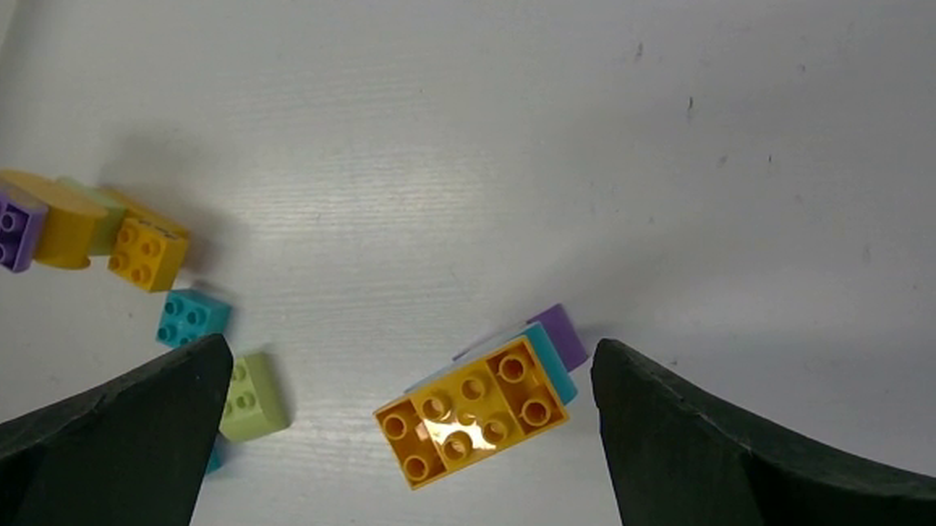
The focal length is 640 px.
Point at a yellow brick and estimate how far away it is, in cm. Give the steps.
Pixel: (494, 402)
Edge pixels: (394, 452), (548, 376)
Size in pixels = sqrt((548 - 394)^2 + (452 - 376)^2) = 172 px
True size: about 6.2 cm
Depth = focal length * true size / size in pixels = 640 * 6.2 / 172 = 23.1 cm
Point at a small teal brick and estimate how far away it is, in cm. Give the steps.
Pixel: (193, 316)
Edge pixels: (162, 313), (224, 329)
Size in pixels = sqrt((224 - 162)^2 + (329 - 313)^2) = 64 px
True size: about 3.6 cm
Depth = focal length * true size / size in pixels = 640 * 3.6 / 64 = 36.0 cm
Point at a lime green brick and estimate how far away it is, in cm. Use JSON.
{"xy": [253, 410], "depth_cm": 35.3}
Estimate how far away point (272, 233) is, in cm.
36.5
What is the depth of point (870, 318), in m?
0.283
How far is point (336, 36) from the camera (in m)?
0.348
